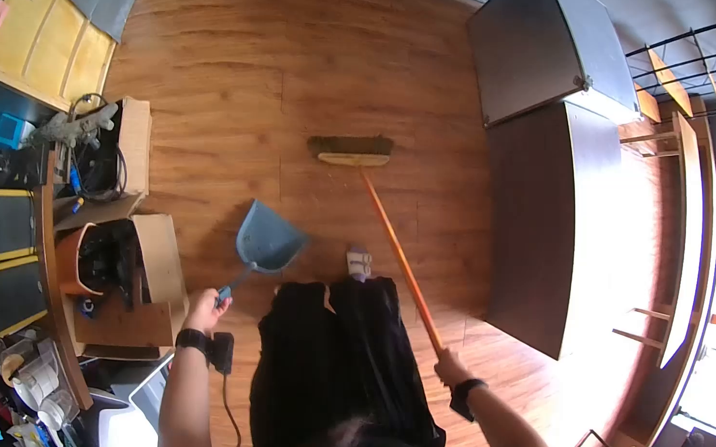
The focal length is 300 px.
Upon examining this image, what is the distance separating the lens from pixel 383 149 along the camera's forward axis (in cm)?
127.0

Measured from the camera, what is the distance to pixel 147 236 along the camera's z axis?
2.509 ft

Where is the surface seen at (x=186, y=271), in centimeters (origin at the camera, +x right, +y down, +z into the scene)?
(-75.2, 21.5, 113.7)

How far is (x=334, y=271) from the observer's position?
1.22 m

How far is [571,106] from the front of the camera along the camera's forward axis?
0.87 meters

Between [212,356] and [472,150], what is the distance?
131.6 centimetres

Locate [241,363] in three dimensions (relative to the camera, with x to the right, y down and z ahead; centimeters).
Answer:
(-52.0, 63.5, 115.9)

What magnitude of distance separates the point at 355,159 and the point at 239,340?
942 mm

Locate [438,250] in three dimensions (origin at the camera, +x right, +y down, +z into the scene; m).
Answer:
(0.369, 0.123, 1.324)

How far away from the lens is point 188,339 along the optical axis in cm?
38.4

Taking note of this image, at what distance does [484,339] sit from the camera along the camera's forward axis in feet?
4.64

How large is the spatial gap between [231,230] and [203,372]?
34.26 inches

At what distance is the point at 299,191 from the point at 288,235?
187 mm

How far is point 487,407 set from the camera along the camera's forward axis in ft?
1.18

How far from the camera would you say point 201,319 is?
17.25 inches

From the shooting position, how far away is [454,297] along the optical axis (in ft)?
4.48

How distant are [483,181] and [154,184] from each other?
1.51 m

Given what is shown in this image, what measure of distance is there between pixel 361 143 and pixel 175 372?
1116mm
